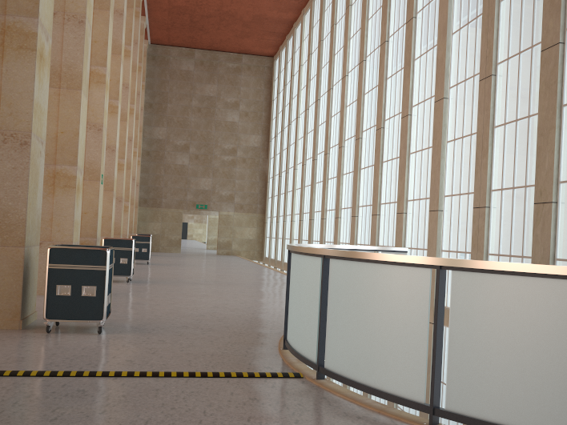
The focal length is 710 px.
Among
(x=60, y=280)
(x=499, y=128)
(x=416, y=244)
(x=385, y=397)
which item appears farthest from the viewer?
(x=416, y=244)

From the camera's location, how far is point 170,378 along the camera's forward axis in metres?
9.25

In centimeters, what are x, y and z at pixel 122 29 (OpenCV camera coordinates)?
(-729, -831, 3288)

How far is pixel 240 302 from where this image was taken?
1967 cm

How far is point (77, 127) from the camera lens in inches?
773

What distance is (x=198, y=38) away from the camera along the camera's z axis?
188ft

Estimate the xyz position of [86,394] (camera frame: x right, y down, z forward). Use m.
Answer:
(-2.23, 2.07, 8.20)

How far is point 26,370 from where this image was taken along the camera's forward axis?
9190 mm

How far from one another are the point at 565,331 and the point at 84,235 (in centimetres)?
2198

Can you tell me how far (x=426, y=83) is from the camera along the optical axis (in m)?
23.8

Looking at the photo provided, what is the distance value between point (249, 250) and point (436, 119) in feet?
132

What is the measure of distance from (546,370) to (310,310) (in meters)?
4.11

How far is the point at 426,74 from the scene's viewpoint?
78.2ft

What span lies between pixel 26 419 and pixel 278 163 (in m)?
49.7

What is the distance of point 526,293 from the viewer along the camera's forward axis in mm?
6541

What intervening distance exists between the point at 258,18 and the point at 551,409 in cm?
4757

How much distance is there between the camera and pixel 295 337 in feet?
35.1

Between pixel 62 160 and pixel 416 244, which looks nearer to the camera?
pixel 62 160

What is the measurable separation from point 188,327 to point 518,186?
339 inches

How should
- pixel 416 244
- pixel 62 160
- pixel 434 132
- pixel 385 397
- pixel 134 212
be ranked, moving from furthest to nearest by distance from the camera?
pixel 134 212 → pixel 416 244 → pixel 434 132 → pixel 62 160 → pixel 385 397

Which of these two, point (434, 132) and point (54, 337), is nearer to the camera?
point (54, 337)

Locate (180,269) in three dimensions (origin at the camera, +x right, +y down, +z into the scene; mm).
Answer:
(-5059, 2814, 35405)

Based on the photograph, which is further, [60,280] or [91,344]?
[60,280]
